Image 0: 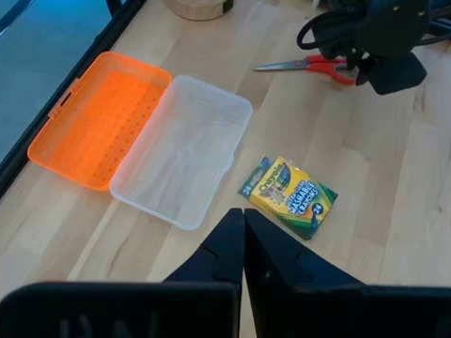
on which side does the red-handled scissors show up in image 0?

right

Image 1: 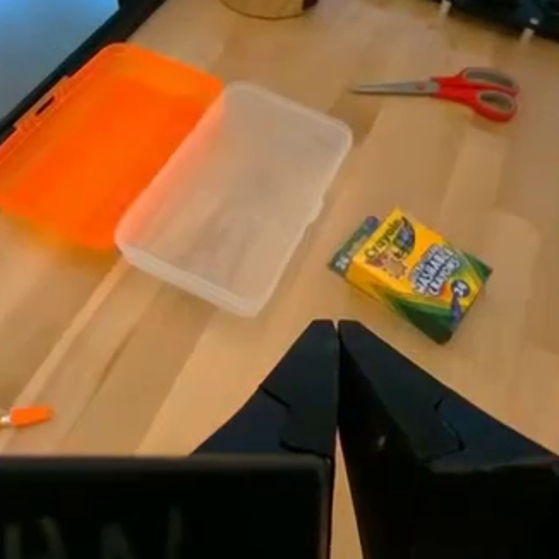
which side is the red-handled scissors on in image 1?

right

